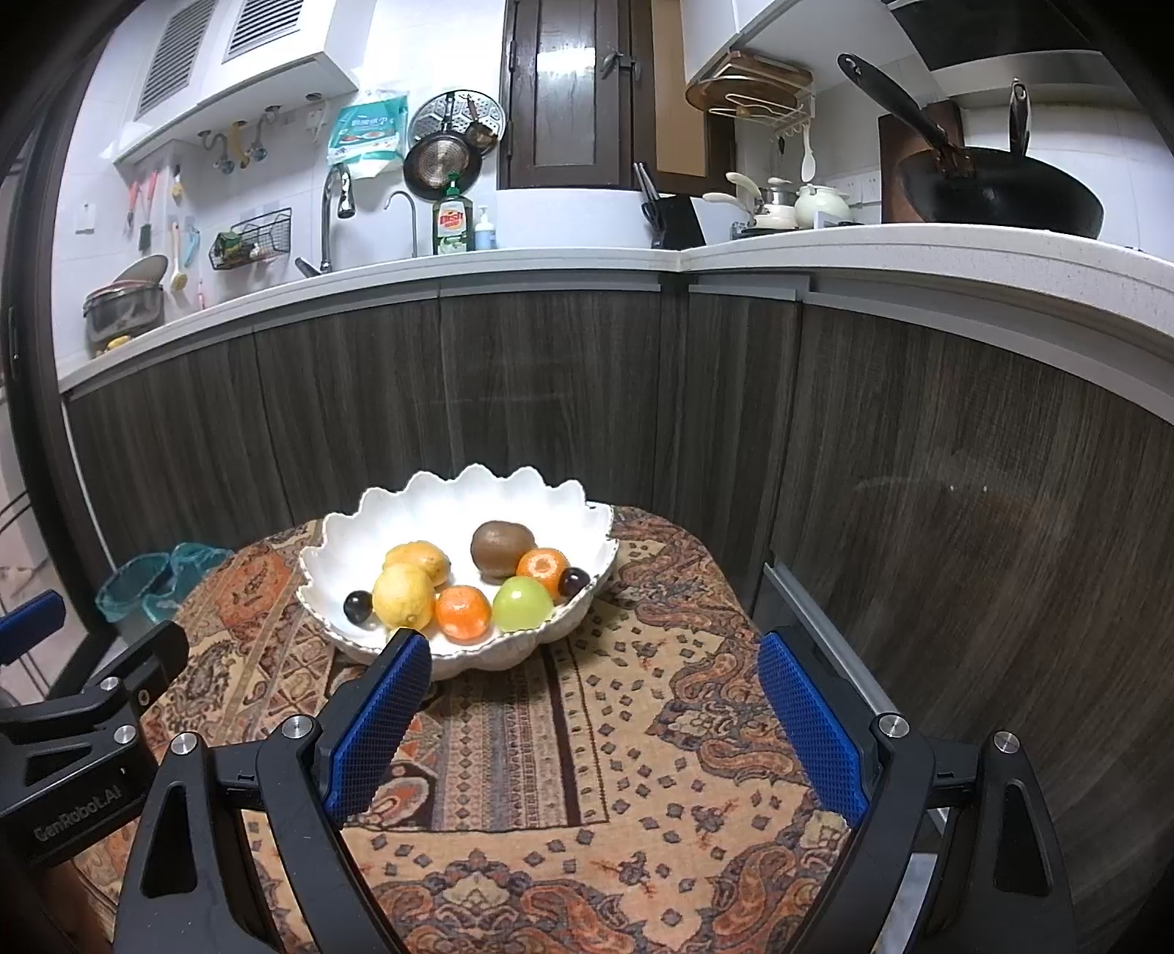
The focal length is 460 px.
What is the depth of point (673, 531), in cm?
51.0
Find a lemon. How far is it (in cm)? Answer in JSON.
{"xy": [402, 595], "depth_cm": 32.3}
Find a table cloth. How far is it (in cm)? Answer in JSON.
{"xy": [661, 698], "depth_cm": 29.9}
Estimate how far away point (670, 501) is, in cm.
95.8
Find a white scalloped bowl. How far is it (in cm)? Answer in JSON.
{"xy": [412, 498], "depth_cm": 47.2}
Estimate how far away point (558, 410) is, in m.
0.836
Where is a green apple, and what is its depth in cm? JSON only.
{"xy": [522, 602], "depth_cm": 33.4}
